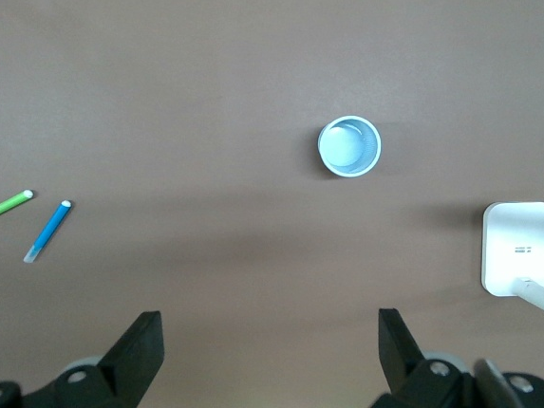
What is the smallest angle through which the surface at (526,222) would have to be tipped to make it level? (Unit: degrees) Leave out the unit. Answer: 2
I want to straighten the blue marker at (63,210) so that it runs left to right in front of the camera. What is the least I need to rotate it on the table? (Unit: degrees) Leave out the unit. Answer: 52
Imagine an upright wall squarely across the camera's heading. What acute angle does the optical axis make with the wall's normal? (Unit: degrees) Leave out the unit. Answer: 79
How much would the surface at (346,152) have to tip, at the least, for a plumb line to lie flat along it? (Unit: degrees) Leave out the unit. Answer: 88
